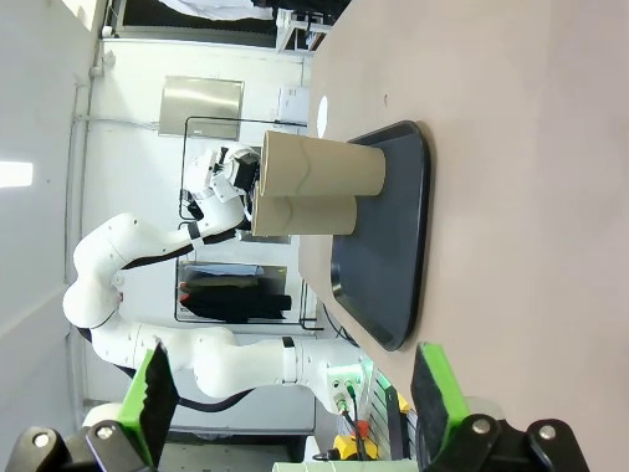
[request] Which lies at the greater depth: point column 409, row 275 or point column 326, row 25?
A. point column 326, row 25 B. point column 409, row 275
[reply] A
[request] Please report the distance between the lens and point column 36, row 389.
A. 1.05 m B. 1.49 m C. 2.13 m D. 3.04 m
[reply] D
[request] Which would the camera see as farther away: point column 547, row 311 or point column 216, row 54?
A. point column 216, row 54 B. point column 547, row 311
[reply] A
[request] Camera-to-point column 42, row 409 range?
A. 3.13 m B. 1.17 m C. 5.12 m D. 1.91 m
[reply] A
